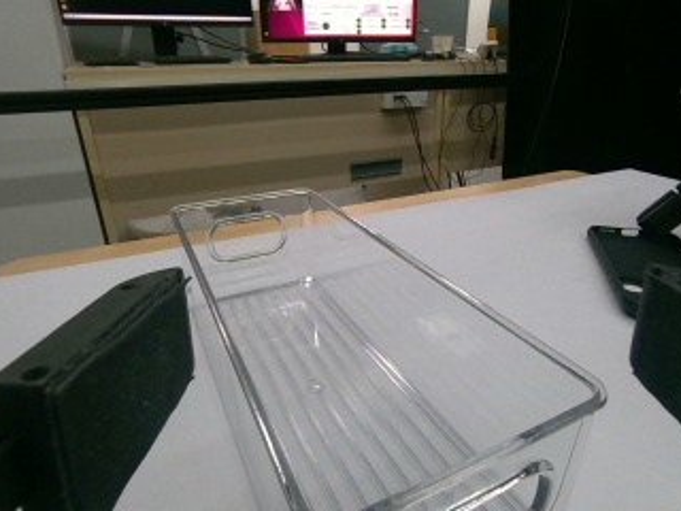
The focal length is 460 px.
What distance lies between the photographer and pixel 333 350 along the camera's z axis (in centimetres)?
28.3

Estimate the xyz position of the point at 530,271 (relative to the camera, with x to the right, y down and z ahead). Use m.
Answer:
(0.158, 0.013, 0.375)

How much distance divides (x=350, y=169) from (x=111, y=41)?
3.574 ft

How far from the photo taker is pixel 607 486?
0.188 meters

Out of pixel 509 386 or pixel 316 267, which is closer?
pixel 509 386

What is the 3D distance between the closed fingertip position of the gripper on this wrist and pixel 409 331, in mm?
140

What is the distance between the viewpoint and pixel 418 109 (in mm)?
1635

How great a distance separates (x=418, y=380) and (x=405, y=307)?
4.5 centimetres

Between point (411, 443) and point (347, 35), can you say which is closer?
point (411, 443)

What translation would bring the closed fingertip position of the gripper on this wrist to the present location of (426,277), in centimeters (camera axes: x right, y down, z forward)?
(2.5, 0.3, 10.0)

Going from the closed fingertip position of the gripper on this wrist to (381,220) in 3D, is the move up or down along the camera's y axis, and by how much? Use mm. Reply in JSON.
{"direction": "up", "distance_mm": 45}

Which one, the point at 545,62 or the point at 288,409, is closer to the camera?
the point at 288,409

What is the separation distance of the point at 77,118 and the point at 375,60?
0.981m

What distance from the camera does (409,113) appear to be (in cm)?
163.4

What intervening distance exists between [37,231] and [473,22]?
227.5 cm

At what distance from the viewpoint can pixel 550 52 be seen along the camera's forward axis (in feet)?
4.386

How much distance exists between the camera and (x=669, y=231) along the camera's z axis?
403 millimetres

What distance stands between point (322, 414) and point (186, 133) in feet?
4.258

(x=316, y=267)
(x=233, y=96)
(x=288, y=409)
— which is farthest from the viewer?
(x=233, y=96)

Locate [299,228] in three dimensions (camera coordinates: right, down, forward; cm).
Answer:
(-3.0, -2.0, 34.4)

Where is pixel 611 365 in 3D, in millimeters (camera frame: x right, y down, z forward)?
(158, 64, 260)

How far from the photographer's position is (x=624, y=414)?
22.5 cm

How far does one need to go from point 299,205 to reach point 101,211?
120.5cm

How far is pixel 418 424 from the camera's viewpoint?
0.738 ft

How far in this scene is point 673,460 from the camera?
198 millimetres

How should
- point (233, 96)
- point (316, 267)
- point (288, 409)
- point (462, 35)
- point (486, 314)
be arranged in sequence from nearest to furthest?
point (486, 314) < point (288, 409) < point (316, 267) < point (233, 96) < point (462, 35)

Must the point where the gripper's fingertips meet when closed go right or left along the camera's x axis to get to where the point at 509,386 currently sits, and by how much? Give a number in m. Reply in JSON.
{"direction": "right", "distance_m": 0.051}
